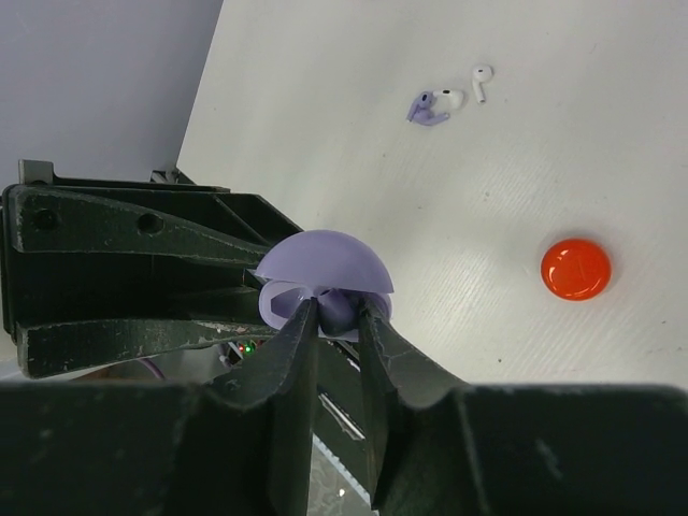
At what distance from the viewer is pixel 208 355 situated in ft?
2.114

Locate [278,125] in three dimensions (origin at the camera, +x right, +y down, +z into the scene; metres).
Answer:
(-0.082, -0.169, 0.526)

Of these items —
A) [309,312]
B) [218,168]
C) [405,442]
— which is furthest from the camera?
[218,168]

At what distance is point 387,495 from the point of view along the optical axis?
73mm

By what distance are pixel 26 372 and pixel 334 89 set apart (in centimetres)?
41.1

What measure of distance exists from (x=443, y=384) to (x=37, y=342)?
0.474 feet

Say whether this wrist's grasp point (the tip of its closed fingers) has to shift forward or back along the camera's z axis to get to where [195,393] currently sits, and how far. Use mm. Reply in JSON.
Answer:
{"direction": "back", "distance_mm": 116}

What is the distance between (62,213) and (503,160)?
0.334m

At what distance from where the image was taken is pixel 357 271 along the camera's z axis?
0.131 metres

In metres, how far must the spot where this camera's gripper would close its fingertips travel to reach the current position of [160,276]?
0.087

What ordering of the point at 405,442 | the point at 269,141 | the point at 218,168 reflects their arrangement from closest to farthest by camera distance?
1. the point at 405,442
2. the point at 269,141
3. the point at 218,168

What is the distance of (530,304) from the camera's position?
0.361 m

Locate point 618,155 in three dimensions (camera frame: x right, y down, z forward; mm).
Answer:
(210, -79, 317)

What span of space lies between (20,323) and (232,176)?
1.513 feet

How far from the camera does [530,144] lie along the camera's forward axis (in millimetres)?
353

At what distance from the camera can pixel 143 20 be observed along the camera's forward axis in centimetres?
56.9

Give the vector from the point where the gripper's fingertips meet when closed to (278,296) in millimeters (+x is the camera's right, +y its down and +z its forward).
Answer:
(-22, -4, 2)

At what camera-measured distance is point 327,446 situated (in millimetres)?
504

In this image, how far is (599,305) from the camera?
0.330 m

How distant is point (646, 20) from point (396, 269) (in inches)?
11.11

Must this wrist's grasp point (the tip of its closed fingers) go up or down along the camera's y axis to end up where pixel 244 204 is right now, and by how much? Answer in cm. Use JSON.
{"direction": "up", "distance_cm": 4.3}

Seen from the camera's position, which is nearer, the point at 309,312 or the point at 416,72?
the point at 309,312

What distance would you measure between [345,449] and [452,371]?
0.172m

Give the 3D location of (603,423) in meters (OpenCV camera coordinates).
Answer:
(0.020, 0.013, 0.032)

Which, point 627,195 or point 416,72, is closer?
point 627,195

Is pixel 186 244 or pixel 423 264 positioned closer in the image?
pixel 186 244

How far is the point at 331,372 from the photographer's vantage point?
49.5 cm
